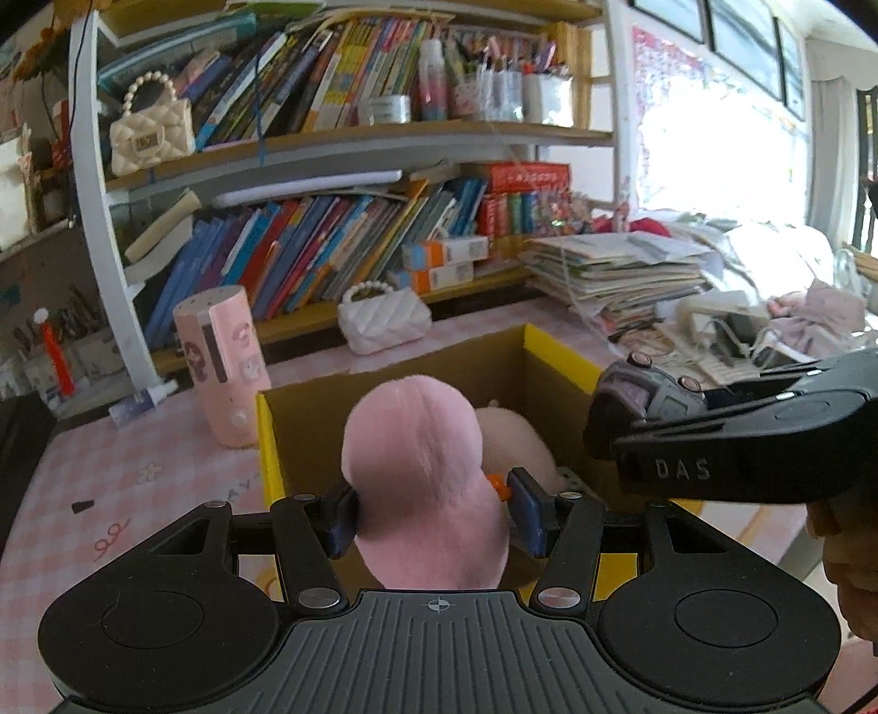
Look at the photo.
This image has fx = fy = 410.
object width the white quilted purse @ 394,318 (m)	0.132
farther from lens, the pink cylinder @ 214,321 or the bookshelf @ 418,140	bookshelf
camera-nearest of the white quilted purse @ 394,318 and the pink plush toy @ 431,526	pink plush toy
